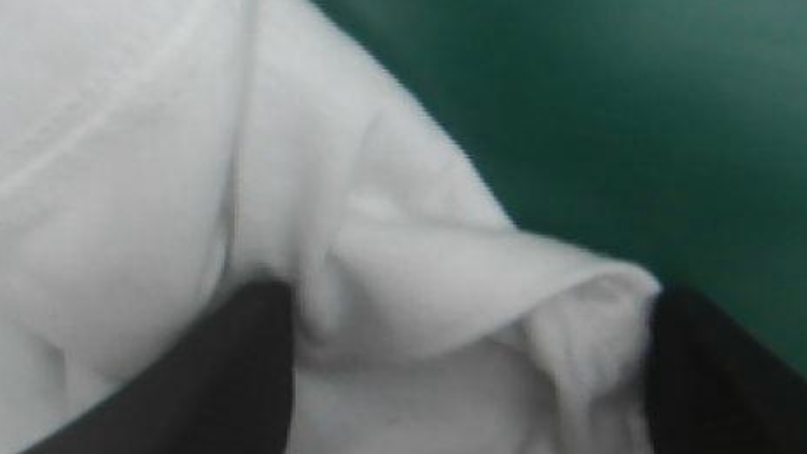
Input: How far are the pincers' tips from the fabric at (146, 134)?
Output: 0.053 m
